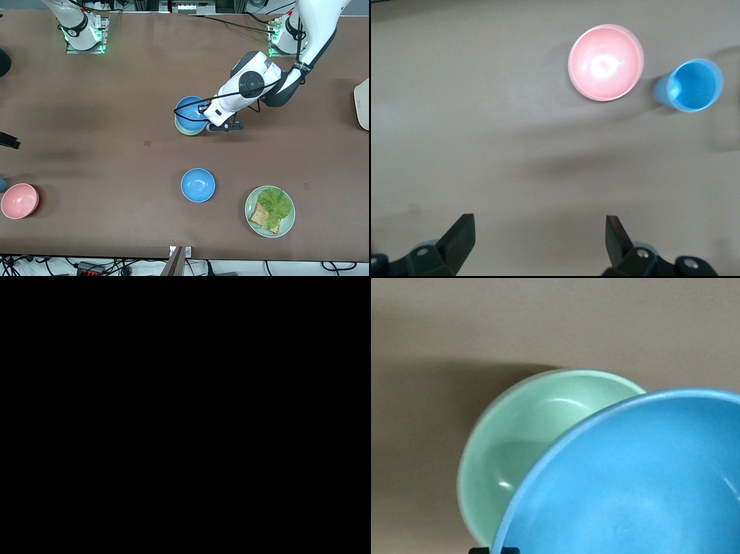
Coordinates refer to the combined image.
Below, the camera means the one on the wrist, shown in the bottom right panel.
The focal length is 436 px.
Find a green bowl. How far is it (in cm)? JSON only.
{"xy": [535, 443], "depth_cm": 28.2}
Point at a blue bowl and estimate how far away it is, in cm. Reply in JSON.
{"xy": [686, 527], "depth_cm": 18.3}
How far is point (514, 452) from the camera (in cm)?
27.8
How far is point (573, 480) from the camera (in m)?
0.174
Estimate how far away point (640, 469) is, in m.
0.177
